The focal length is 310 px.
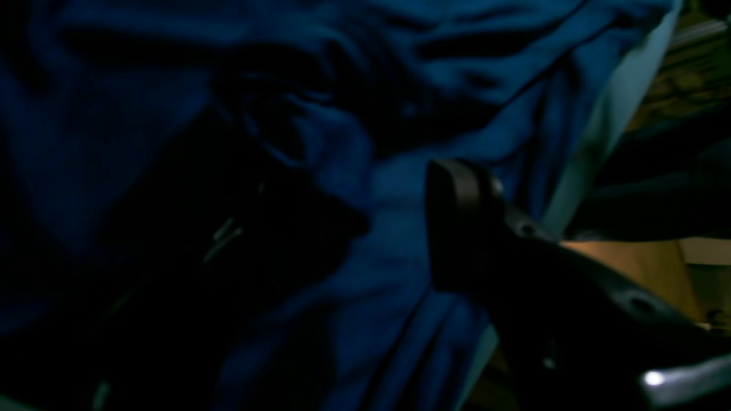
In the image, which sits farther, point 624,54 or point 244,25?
point 624,54

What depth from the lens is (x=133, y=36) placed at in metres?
0.11

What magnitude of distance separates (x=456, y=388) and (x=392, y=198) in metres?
0.10

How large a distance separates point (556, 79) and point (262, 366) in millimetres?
254

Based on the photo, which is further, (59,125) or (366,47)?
(366,47)

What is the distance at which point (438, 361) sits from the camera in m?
0.15

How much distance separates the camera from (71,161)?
9.9 cm

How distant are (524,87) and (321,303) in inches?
7.37

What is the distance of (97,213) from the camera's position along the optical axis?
10.1 cm

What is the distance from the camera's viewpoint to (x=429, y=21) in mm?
170

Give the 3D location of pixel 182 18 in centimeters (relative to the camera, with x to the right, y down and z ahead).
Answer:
(-7.1, -7.2, 11.6)

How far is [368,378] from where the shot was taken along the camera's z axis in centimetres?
14.2

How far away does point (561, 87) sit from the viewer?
0.22 meters

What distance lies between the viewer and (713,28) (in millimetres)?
553

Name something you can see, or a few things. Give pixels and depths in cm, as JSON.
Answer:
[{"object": "t-shirt", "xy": [400, 85], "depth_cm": 14.5}]

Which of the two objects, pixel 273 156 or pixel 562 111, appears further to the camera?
pixel 562 111

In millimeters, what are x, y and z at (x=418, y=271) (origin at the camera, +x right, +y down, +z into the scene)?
(24, 32, 160)
